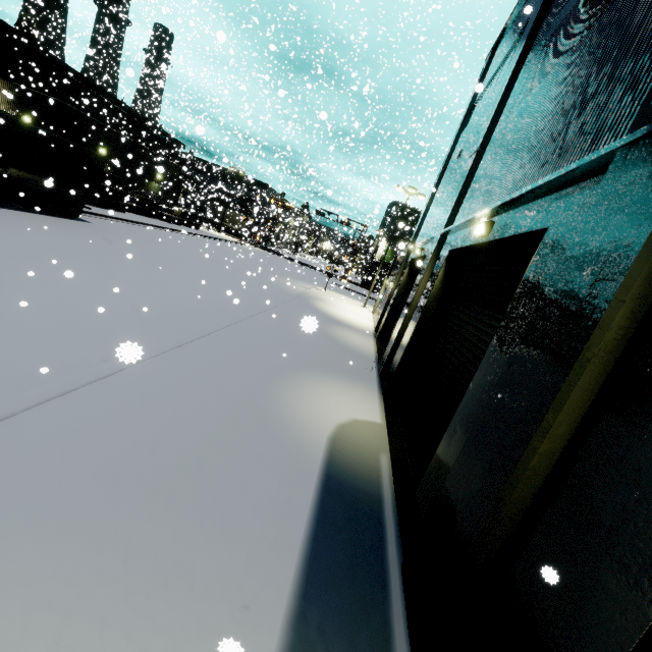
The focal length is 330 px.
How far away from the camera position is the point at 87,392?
4.76 metres

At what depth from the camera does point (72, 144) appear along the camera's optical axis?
17.0 m

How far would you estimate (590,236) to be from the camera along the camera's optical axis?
2812 mm

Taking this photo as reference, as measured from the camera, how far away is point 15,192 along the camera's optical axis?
17203 mm

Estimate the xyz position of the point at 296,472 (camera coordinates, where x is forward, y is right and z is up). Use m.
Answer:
(4.77, -0.42, -2.14)

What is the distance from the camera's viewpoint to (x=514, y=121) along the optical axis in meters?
7.45

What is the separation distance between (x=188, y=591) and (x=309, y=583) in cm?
115

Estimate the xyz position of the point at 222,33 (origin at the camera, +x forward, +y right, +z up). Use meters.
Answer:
(4.72, -1.50, 4.24)

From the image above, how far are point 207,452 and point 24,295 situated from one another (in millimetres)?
6636

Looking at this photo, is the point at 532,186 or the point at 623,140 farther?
the point at 532,186

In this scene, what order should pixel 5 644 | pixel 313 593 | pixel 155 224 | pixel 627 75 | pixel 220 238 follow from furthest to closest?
pixel 220 238 > pixel 155 224 > pixel 627 75 > pixel 313 593 > pixel 5 644

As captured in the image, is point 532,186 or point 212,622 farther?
point 532,186

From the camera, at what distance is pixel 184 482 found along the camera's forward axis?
389cm

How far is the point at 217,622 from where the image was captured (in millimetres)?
2674

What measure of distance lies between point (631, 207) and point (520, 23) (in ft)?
46.6

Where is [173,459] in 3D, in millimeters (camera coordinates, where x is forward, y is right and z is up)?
(4152, -1940, -1706)

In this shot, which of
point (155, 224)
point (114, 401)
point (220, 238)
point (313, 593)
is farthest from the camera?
point (220, 238)

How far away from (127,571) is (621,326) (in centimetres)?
434

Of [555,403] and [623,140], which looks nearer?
[555,403]

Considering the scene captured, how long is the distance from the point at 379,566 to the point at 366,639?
33.1 inches

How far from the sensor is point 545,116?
5652 millimetres

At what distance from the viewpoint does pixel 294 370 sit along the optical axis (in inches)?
337

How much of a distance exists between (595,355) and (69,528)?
4.59m
